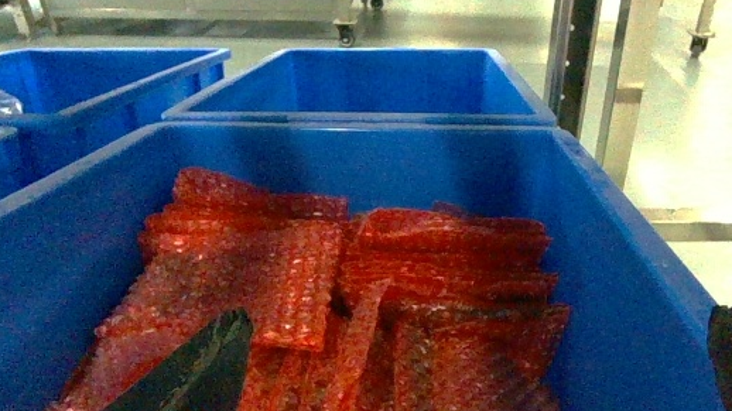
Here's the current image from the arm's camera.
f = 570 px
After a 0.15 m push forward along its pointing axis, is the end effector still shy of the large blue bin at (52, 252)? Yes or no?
Yes.

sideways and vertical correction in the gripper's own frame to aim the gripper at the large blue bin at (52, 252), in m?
Left by 0.226 m; down by 0.116 m.

